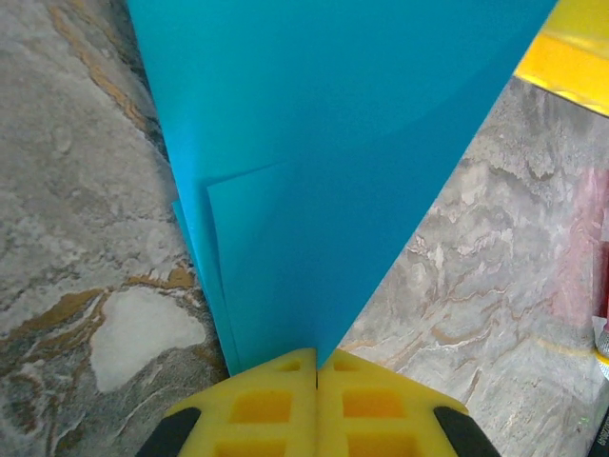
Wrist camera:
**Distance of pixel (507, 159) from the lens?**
17.1cm

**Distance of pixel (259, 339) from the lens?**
8.7cm

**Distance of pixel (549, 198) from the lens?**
21.1cm

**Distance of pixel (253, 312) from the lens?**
8.5cm

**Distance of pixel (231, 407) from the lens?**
6.6cm

